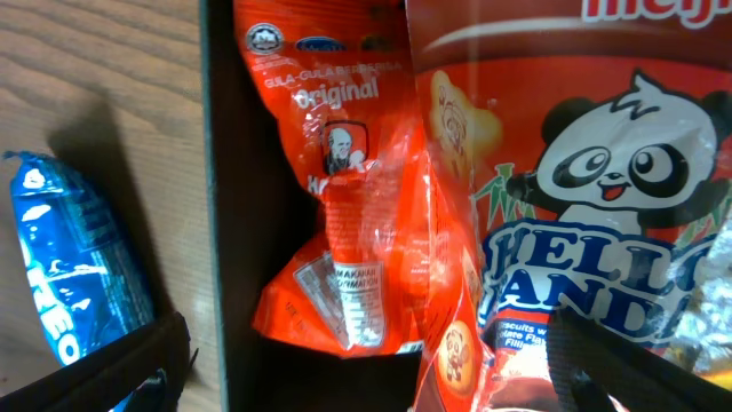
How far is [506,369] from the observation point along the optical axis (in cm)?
9.2

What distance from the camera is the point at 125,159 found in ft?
0.671

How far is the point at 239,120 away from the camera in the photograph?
112mm

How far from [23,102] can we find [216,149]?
0.629 feet

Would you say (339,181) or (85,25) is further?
(85,25)

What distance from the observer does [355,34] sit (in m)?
0.110

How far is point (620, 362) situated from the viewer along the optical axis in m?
0.065

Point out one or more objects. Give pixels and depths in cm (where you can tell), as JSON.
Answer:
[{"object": "Hello Panda packet", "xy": [595, 172]}, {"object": "orange-red snack packet", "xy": [342, 206], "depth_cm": 11.8}]

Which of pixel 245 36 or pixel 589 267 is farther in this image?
pixel 245 36

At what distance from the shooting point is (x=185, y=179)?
7.82 inches

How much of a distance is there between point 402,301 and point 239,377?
6.4 centimetres

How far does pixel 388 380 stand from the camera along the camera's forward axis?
0.158 meters

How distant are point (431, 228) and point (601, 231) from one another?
0.175ft

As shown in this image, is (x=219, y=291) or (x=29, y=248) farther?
(x=29, y=248)

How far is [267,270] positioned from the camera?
144 millimetres

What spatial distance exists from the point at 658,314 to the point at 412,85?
83 millimetres

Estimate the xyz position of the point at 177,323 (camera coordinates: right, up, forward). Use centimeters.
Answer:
(-4.6, -3.0, 9.3)

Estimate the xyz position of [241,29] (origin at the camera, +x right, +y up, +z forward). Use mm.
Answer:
(-33, 48, 100)
